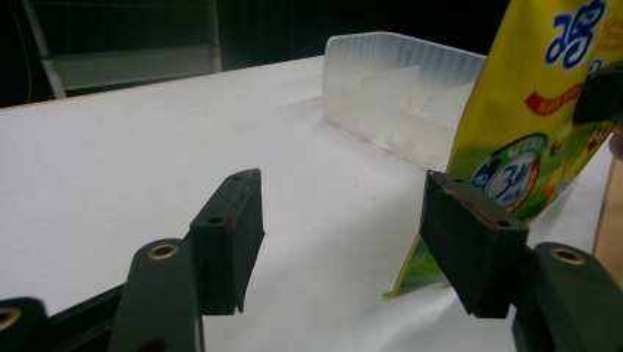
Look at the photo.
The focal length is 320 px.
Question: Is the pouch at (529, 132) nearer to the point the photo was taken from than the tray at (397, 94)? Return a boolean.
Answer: True

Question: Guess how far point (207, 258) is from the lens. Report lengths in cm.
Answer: 7.3 centimetres from the camera.

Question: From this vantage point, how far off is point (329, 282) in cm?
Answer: Looks like 20.1 centimetres.

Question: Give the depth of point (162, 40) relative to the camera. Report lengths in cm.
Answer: Its depth is about 161.8 centimetres.

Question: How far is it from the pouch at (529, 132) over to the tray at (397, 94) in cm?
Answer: About 29.6 centimetres apart.

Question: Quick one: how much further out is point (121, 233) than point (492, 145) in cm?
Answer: About 9.3 centimetres further away.

